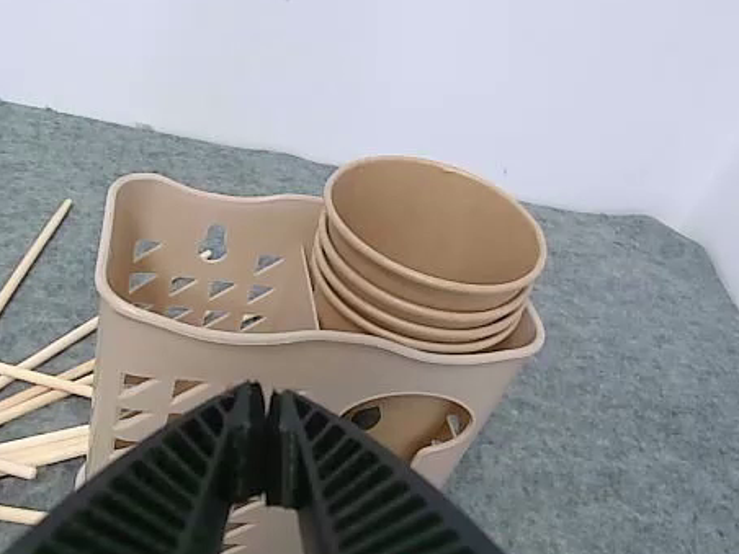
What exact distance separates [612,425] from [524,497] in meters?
0.102

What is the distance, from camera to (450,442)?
0.867ft

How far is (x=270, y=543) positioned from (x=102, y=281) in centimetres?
14.3

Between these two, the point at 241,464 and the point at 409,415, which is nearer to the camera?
the point at 241,464

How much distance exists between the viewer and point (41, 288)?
407mm

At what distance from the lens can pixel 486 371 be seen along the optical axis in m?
0.239

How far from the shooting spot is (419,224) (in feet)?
0.904

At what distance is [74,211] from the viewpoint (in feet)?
1.537

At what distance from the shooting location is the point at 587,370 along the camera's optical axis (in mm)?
512

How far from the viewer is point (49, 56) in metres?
0.528

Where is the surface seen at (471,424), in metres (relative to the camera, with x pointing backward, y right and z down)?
(-0.260, 0.035, 0.051)

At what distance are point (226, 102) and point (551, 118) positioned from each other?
27.6cm

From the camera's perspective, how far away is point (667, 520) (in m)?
0.426

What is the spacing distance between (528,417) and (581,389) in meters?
0.058

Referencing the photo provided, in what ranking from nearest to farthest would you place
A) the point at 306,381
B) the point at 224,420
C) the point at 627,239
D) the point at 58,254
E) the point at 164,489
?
1. the point at 164,489
2. the point at 224,420
3. the point at 306,381
4. the point at 58,254
5. the point at 627,239

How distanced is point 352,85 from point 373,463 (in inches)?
20.06

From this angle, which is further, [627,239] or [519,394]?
[627,239]

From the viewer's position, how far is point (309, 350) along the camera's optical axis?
0.217 m

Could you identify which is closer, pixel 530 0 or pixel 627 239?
pixel 530 0

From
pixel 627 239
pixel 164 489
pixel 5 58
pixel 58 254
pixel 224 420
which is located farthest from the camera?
pixel 627 239

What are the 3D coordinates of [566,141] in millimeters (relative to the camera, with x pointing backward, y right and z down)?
(-657, 172, -119)

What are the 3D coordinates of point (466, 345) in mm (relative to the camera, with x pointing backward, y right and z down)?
(-229, 30, 21)

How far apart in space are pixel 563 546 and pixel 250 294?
0.216 meters
